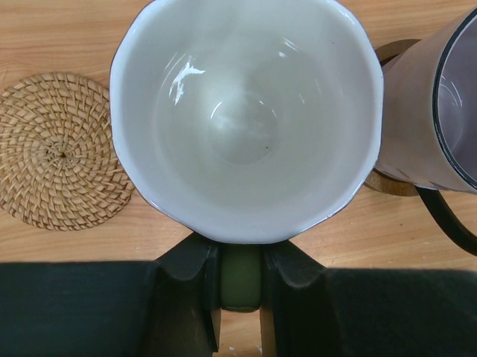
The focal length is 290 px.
<question>To shove the brown coaster seen at (x=65, y=181) toward the middle of the image, which side of it do you press on, right or left?</question>
<answer>left</answer>
<question>Were the brown coaster seen at (x=65, y=181) exchanged with an item placed at the very middle of the picture, in which direction, right or left, would the item be carried?</question>
<answer>left</answer>
